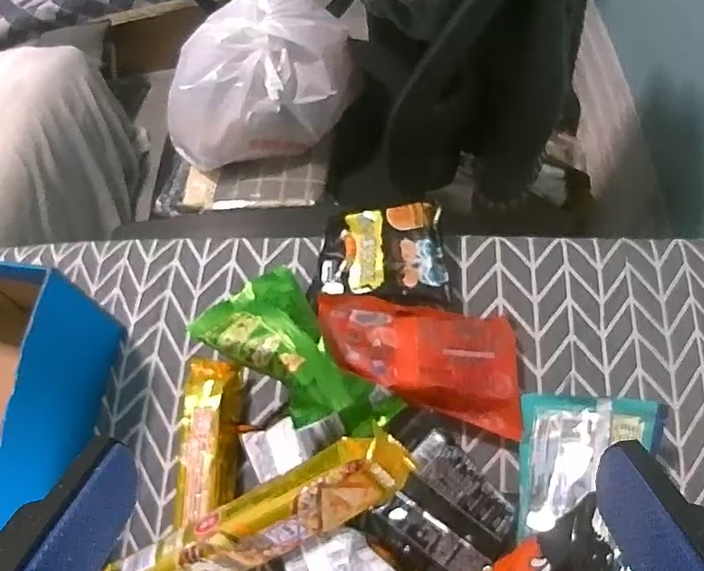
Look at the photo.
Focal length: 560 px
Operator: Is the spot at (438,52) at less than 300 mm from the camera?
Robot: no
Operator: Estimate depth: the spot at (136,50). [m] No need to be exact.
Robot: Estimated at 1.53 m.
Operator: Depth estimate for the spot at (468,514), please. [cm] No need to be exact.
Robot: The camera is 32 cm from the spot at (468,514).
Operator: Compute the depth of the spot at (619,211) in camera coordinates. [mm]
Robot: Depth: 929 mm.
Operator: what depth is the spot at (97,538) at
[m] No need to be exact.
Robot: Estimated at 0.09 m.
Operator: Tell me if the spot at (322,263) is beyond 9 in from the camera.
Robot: yes
